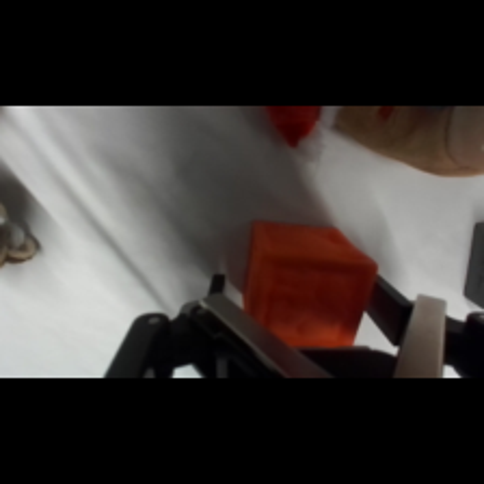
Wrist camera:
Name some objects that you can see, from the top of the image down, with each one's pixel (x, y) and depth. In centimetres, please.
1. brown object: [418, 137]; 9.5 cm
2. beige brown figurine: [18, 247]; 15.0 cm
3. red object: [307, 286]; 12.3 cm

